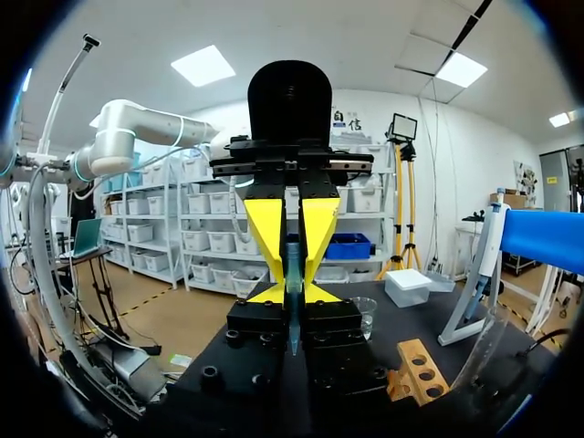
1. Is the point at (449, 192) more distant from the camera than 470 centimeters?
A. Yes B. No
B
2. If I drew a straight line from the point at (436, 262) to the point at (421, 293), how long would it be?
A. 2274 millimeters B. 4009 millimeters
A
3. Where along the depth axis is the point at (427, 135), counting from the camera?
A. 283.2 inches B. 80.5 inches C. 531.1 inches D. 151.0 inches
B
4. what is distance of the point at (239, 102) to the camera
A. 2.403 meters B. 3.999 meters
A
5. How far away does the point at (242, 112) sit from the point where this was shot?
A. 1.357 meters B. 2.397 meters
B
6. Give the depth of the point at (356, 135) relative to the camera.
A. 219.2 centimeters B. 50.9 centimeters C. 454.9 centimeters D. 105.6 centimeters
A
